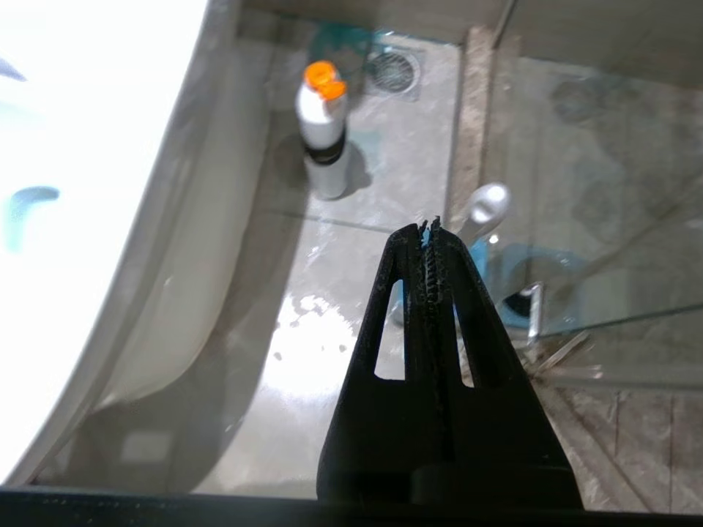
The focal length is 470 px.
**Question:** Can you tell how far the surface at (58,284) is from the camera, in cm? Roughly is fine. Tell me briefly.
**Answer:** From where the picture was taken, the surface at (58,284) is about 31 centimetres away.

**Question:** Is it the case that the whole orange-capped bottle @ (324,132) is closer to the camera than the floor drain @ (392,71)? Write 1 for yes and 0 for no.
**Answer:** 1

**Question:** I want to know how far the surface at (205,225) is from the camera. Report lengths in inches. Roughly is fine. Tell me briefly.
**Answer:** Along the camera's viewing axis, the surface at (205,225) is 23 inches out.

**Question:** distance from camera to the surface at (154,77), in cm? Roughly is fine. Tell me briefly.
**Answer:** The surface at (154,77) sits 34 centimetres from the camera.

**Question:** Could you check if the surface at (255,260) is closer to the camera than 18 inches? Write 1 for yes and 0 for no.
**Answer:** 0

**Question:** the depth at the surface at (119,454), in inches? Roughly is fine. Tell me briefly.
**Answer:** The distance from the camera to the surface at (119,454) is 27 inches.

